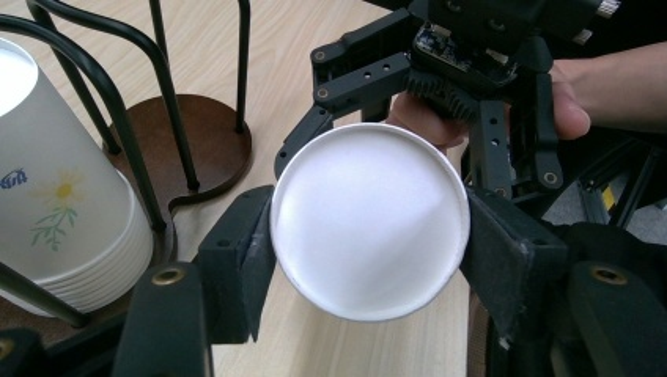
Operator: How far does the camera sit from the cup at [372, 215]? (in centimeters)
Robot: 8.9 centimeters.
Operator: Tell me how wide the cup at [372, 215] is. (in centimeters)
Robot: 5.1 centimeters.
